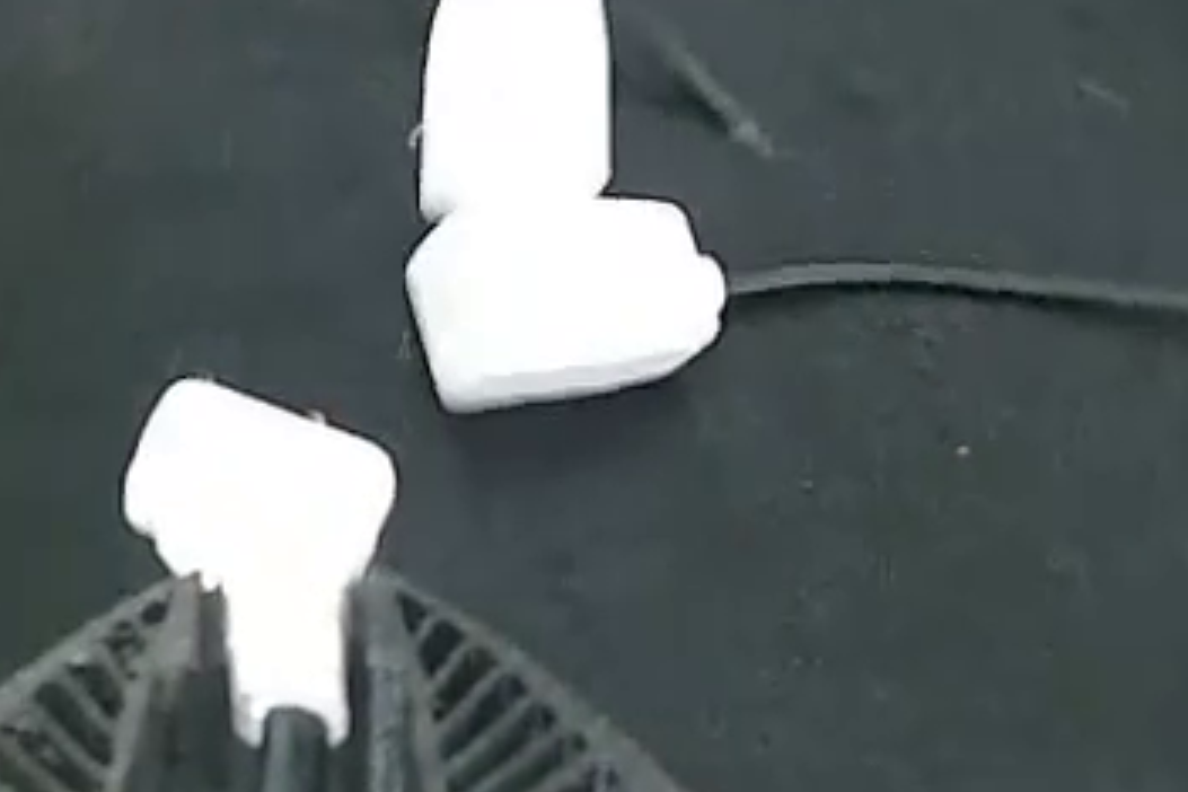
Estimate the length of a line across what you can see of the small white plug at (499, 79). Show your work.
Real size ≈ 3.3 cm
Edge pixels: (424, 79), (607, 79)
Apparent size = 607 - 424 = 183 px
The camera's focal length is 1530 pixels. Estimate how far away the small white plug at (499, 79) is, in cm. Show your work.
Distance = focal length * real size / apparent size = 1530 * 3.3 / 183 = 27.6 cm
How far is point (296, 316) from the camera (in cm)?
26.4
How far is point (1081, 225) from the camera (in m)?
0.313
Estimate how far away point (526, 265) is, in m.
0.255
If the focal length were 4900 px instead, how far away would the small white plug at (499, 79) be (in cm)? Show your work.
Distance = focal length * real size / apparent size = 4900 * 3.3 / 183 = 88.4 cm
